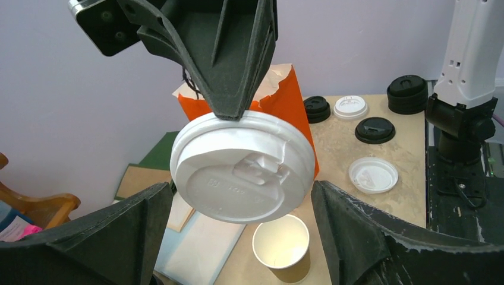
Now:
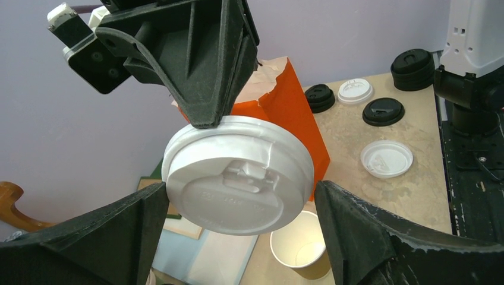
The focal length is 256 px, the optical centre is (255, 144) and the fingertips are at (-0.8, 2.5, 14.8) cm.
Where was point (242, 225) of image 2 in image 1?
[238, 213]
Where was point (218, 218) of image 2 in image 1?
[218, 205]
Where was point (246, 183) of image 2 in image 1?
[253, 175]
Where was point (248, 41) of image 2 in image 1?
[271, 38]
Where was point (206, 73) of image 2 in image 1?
[233, 65]
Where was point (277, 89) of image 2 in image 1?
[279, 94]
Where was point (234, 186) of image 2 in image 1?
[242, 176]
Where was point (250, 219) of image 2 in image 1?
[248, 209]
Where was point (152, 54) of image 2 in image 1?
[178, 34]
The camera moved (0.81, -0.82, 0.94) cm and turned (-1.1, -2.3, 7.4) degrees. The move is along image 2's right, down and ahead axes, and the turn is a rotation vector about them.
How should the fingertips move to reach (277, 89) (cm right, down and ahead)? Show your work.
Same point in image 1: (279, 94)
Lens distortion: small
Without the rotation = (279, 94) rotated by (1.1, 2.3, -7.4) degrees = (282, 85)
Disparity in x = 282 − 277 = 5 px, too small to triangulate
Depth by eye ≈ 38.7 cm
Right of the camera = (x − centre x) × depth / focal length = (277 − 255) × 38.7 / 256 = 3.3 cm
Down from the camera = (y − centre y) × depth / focal length = (89 − 144) × 38.7 / 256 = -8.3 cm
Offset = (right, down, depth) − fingertips = (3.3, -8.3, 38.7) − (-0.8, 2.5, 14.8) = (4.1, -10.8, 23.9) cm
Between the fingers? no
